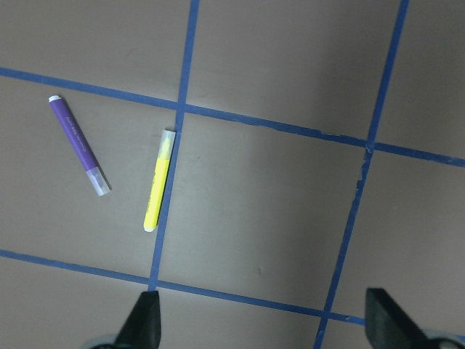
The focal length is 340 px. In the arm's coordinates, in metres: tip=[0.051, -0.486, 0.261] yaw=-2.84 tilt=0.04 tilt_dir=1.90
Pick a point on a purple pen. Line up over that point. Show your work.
Purple pen: pixel (67, 120)
Spot straight below the gripper: (245, 187)
Gap right in the image ≈ -0.215 m
Gap up in the image ≈ 0.089 m
Image right, in the arm's axes = (cos(yaw), sin(yaw)) = (cos(-2.84), sin(-2.84)) = (-0.955, -0.297)
Image up, in the arm's axes = (-sin(yaw), cos(yaw)) = (0.297, -0.955)
Move = gap right × image right + gap up × image up = -0.215 × (-0.955, -0.297) + 0.089 × (0.297, -0.955) = (0.232, -0.021) m
Target = tip + move = (0.051, -0.486) + (0.232, -0.021) = (0.283, -0.507) m
Distance to move = √(0.232² + (-0.021)²) = 0.233 m
Already lined up (within 0.02 m)? 0.233 ≥ 0.02, so no
